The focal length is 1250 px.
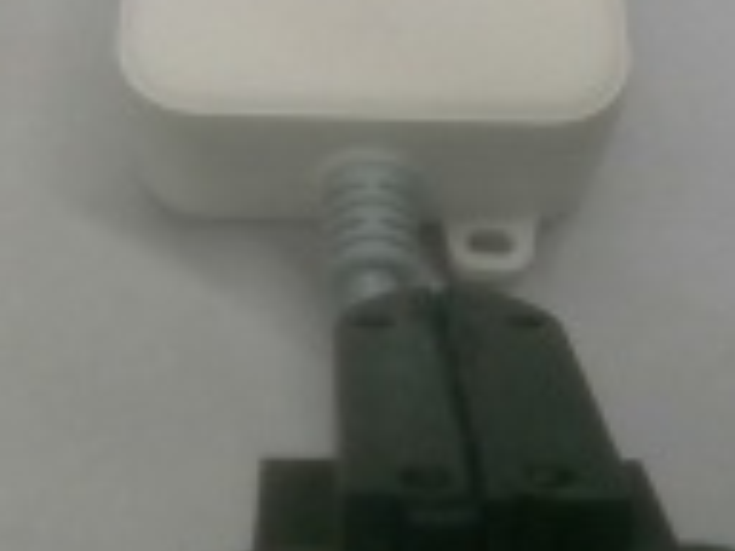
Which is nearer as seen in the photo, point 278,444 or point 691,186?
point 278,444

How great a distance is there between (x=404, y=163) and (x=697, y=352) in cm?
5.2

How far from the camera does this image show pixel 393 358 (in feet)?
0.350

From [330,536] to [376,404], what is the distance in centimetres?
1.2

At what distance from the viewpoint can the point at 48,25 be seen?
8.11 inches

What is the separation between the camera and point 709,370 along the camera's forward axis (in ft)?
0.600

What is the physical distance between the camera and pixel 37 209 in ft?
0.622

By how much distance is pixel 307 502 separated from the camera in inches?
3.52

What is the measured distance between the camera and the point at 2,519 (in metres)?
0.166

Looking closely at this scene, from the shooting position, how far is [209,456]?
0.567 feet

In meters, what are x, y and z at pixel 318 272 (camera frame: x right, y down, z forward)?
(-0.007, 0.000, 0.187)

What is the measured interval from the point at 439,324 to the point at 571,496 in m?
0.039

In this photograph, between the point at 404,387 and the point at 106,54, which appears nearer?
the point at 404,387

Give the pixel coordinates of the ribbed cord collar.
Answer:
(364, 232)

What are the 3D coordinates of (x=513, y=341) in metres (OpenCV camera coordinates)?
(0.013, 0.006, 0.111)

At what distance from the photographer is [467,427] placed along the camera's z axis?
0.093m

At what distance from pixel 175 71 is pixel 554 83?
0.051 meters
